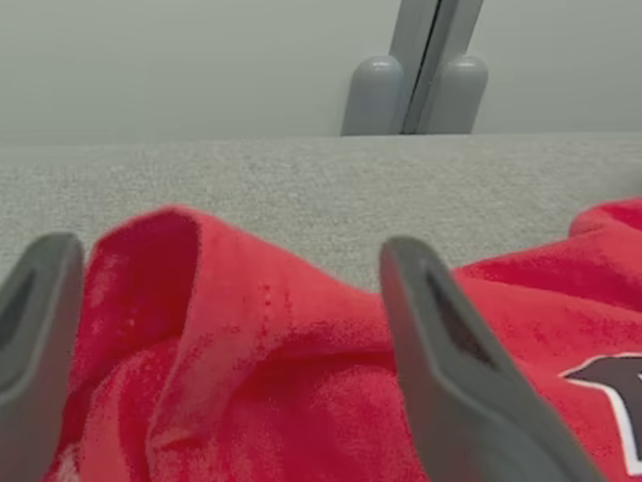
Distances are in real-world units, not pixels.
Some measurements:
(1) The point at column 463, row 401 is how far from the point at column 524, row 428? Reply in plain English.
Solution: Just about 0.6 centimeters.
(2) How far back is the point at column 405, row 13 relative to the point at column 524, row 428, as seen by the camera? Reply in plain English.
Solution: The gap is 51.0 centimeters.
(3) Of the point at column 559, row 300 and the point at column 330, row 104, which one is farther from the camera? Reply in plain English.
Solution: It would be the point at column 330, row 104.
